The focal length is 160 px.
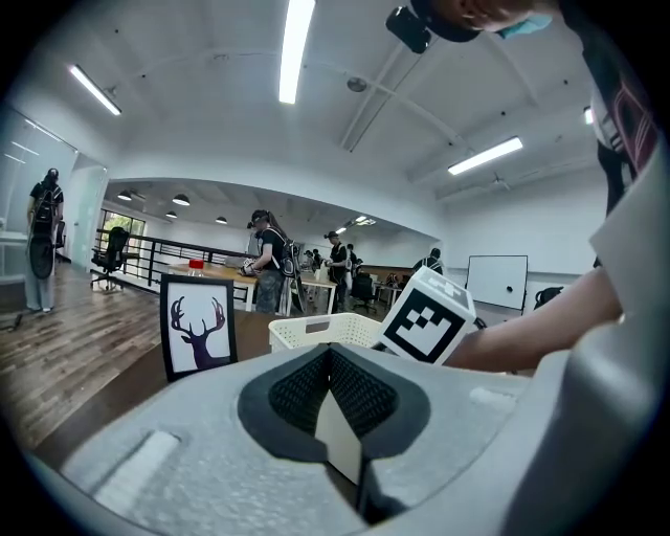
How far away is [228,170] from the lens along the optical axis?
2.21 m

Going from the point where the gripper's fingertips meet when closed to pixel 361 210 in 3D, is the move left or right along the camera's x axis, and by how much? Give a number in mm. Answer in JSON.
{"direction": "right", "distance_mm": 576}

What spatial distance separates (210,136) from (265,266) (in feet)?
9.44

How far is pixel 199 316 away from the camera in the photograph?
0.26 m

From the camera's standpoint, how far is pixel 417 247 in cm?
417.1

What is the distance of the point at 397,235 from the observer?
4.98 meters

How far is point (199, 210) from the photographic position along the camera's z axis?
3.97 meters

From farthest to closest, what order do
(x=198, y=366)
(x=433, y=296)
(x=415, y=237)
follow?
(x=415, y=237) > (x=198, y=366) > (x=433, y=296)

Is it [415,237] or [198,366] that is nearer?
[198,366]

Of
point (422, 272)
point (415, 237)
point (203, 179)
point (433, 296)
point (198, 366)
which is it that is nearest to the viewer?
point (433, 296)

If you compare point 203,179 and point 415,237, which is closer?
point 203,179

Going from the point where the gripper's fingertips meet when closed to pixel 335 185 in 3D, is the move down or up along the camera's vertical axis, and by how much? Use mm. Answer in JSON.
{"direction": "up", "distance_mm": 1524}

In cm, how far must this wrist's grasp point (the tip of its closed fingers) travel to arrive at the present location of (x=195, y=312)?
31.9

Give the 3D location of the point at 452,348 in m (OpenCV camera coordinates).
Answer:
(0.099, 0.067, 0.101)

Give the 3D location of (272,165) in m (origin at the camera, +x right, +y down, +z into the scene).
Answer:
(-1.012, -1.746, 2.421)

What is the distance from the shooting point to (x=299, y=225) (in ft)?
17.15

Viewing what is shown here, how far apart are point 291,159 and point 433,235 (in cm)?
347.1

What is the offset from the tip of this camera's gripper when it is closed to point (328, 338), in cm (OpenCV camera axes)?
(-1.4, 12.5, 25.7)

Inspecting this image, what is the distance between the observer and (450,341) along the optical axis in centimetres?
10.3

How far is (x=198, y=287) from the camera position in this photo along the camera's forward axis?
0.887 feet

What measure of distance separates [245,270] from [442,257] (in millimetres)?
4145

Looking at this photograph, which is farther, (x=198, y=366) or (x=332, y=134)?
(x=332, y=134)

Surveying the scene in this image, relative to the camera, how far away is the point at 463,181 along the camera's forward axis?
2603mm

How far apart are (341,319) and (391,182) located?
11.509 ft

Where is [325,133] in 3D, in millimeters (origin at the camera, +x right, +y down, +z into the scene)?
(-108, -2579, 2566)

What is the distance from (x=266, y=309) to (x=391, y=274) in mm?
4082

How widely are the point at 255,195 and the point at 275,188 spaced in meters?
2.59
